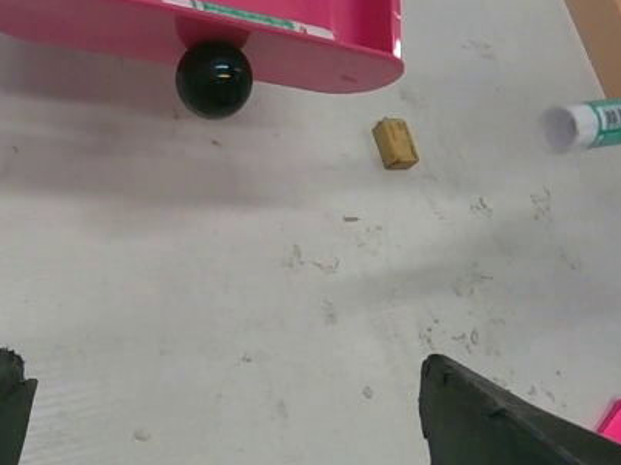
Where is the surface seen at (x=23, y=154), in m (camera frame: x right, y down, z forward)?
(-0.144, -0.039, 0.325)

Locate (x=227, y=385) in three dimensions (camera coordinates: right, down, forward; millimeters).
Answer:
(-43, 78, 332)

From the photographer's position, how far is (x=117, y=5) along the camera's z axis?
23.3 cm

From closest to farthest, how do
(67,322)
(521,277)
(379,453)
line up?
1. (67,322)
2. (379,453)
3. (521,277)

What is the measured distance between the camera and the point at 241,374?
0.339 m

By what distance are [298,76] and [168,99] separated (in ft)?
0.372

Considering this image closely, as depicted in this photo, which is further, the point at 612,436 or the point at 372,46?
the point at 612,436

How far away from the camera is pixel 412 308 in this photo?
423mm

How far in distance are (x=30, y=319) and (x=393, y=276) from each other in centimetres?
22.4

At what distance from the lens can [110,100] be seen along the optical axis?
0.365 m

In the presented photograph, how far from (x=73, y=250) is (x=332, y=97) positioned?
218mm

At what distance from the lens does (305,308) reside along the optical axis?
1.243 feet

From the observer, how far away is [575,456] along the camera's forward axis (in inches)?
3.51

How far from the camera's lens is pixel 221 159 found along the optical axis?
1.280 feet

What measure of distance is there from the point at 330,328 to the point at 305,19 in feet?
0.548

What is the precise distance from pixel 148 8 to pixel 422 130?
0.299m

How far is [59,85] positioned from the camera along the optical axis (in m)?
0.352

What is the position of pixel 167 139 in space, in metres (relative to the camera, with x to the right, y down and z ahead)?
(-0.082, -0.052, 0.376)

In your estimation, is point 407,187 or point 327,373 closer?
point 327,373

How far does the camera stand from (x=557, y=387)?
466 mm

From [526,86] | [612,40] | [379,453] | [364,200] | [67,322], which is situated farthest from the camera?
[612,40]

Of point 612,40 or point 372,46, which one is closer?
point 372,46
